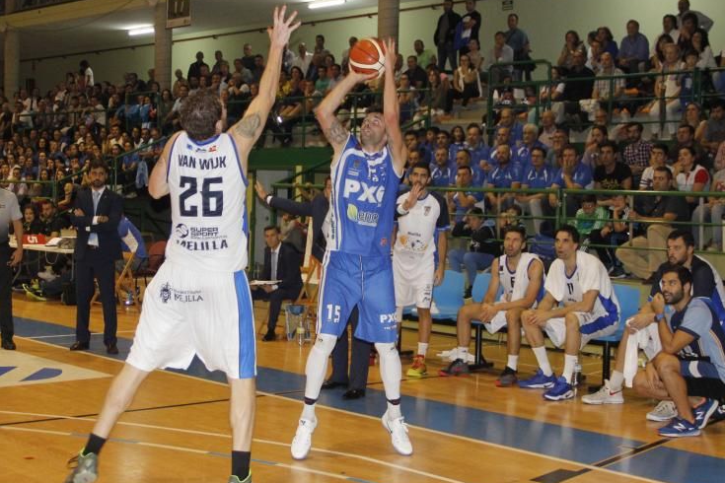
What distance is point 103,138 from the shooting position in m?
21.3

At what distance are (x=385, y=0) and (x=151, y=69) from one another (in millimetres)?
11287

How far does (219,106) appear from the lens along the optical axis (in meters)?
5.00

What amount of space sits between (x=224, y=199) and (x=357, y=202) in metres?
1.66

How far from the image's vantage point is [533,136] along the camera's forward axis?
1311cm

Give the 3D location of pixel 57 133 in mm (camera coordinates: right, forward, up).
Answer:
(-7483, 23606, 2654)

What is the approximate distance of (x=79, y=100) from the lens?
24.8m

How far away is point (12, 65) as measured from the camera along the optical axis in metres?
27.5

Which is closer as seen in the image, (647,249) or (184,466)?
(184,466)

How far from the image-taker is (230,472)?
568cm

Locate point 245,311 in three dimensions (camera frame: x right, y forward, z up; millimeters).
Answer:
(-609, 5017, -366)

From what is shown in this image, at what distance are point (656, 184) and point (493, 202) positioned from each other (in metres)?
2.20

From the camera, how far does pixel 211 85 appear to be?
69.0 ft

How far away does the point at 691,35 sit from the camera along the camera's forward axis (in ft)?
45.5

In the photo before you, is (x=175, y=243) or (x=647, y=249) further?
(x=647, y=249)

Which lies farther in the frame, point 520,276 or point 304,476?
point 520,276

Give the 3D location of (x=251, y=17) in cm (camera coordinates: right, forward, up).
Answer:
(-280, 2440, 564)

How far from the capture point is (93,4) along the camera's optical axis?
24732 mm

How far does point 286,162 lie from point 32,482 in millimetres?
13455

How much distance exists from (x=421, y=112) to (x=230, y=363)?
1228cm

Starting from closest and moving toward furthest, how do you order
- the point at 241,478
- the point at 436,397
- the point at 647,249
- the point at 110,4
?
1. the point at 241,478
2. the point at 436,397
3. the point at 647,249
4. the point at 110,4

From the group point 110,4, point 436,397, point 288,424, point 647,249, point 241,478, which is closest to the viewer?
point 241,478

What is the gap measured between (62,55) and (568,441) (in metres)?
28.6
